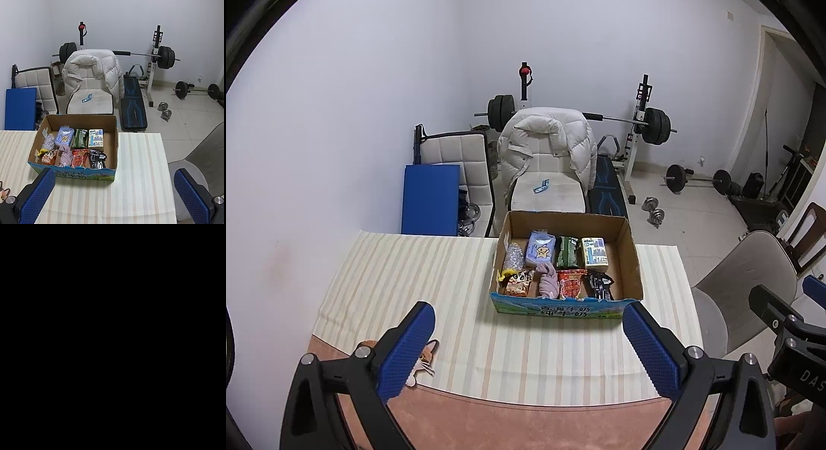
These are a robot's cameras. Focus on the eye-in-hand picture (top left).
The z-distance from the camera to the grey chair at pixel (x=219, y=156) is 65.9 centimetres.
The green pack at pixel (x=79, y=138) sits 57.0 centimetres from the camera.
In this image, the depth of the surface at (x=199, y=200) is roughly 6.5 centimetres.
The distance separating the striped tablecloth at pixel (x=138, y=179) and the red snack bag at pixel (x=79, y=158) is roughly 24.1 centimetres.
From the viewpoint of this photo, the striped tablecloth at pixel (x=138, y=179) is 50.6 centimetres away.
